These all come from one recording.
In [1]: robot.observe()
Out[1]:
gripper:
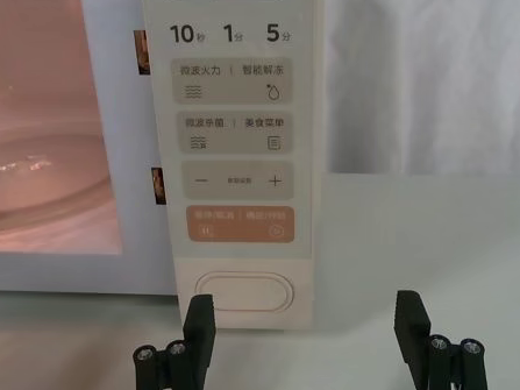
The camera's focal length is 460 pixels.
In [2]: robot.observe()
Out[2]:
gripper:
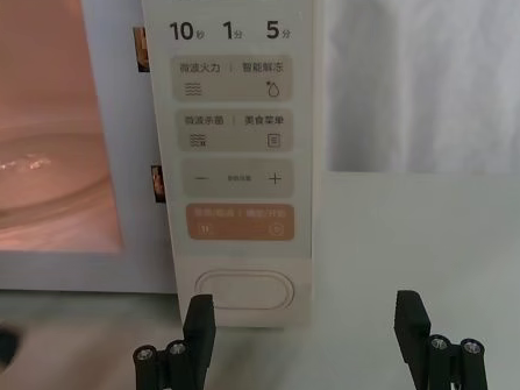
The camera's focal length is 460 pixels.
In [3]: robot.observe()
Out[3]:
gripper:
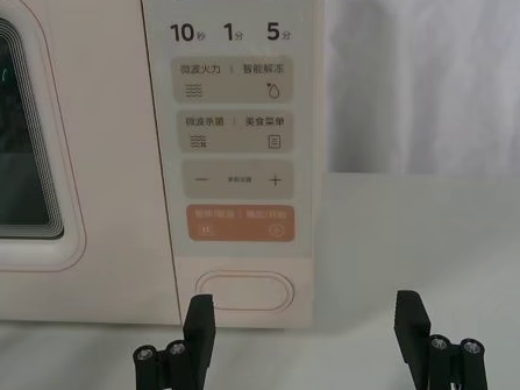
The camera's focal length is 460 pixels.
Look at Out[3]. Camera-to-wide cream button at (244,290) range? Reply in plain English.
Roughly 26.7 centimetres.

